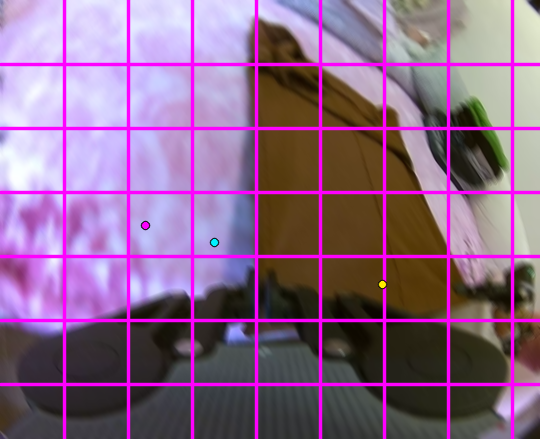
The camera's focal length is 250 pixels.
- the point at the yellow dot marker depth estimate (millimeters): 282
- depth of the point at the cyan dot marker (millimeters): 211
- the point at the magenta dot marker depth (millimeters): 184
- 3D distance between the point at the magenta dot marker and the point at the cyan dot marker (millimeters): 60
